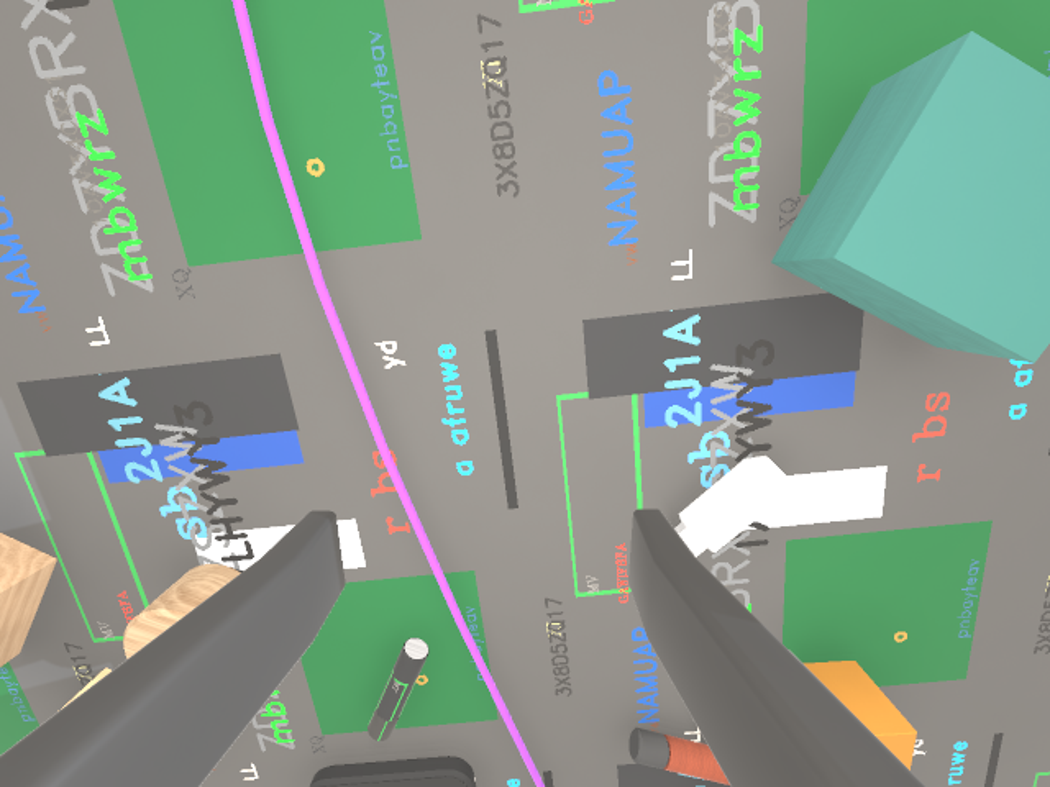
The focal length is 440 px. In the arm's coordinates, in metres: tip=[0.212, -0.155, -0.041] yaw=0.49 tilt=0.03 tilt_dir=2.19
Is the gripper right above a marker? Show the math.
Marker: at (675, 755)
Spot straight below the gripper: (497, 471)
Error right in the picture ≈ 0.071 m
Error up in the picture ≈ -0.122 m
Picture right, in the arm's axes = (cos(yaw), sin(yaw)) = (cos(0.49), sin(0.49)) = (0.882, 0.471)
Picture up, in the arm's axes = (-sin(yaw), cos(yaw)) = (-0.471, 0.882)
Move = error right × picture right + error up × picture up = 0.071 × (0.882, 0.471) + (-0.122) × (-0.471, 0.882) = (0.120, -0.074) m
Goal = tip + move = (0.212, -0.155) + (0.120, -0.074) = (0.332, -0.229) m
Distance to move = √(0.120² + (-0.074)²) = 0.141 m
Lined up (within 0.02 m)? 0.141 ≥ 0.02, so no
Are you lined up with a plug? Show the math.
Plug: at (732, 504)
Spot straight below the gripper: (497, 471)
Error right in the picture ≈ 0.083 m
Error up in the picture ≈ -0.009 m
Picture right, in the arm's axes = (cos(yaw), sin(yaw)) = (cos(0.49), sin(0.49)) = (0.882, 0.471)
Picture up, in the arm's axes = (-sin(yaw), cos(yaw)) = (-0.471, 0.882)
Move = error right × picture right + error up × picture up = 0.083 × (0.882, 0.471) + (-0.009) × (-0.471, 0.882) = (0.077, 0.031) m
Goal = tip + move = (0.212, -0.155) + (0.077, 0.031) = (0.289, -0.124) m
Distance to move = √(0.077² + 0.031²) = 0.083 m
Lined up (within 0.02 m)? 0.083 ≥ 0.02, so no
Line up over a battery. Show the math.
Battery: at (397, 689)
Spot straight below the gripper: (497, 471)
Error right in the picture ≈ -0.040 m
Error up in the picture ≈ -0.088 m
Picture right, in the arm's axes = (cos(yaw), sin(yaw)) = (cos(0.49), sin(0.49)) = (0.882, 0.471)
Picture up, in the arm's axes = (-sin(yaw), cos(yaw)) = (-0.471, 0.882)
Move = error right × picture right + error up × picture up = -0.040 × (0.882, 0.471) + (-0.088) × (-0.471, 0.882) = (0.006, -0.096) m
Goal = tip + move = (0.212, -0.155) + (0.006, -0.096) = (0.218, -0.251) m
Distance to move = √(0.006² + (-0.096)²) = 0.096 m
Lined up before moving (within 0.02 m)? 0.096 ≥ 0.02, so no
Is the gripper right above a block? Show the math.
Block: at (940, 205)
Spot straight below the gripper: (497, 471)
Error right in the picture ≈ 0.115 m
Error up in the picture ≈ 0.085 m
Picture right, in the arm's axes = (cos(yaw), sin(yaw)) = (cos(0.49), sin(0.49)) = (0.882, 0.471)
Picture up, in the arm's axes = (-sin(yaw), cos(yaw)) = (-0.471, 0.882)
Move = error right × picture right + error up × picture up = 0.115 × (0.882, 0.471) + 0.085 × (-0.471, 0.882) = (0.061, 0.129) m
Goal = tip + move = (0.212, -0.155) + (0.061, 0.129) = (0.273, -0.026) m
Distance to move = √(0.061² + 0.129²) = 0.143 m
Lined up (within 0.02 m)? 0.143 ≥ 0.02, so no
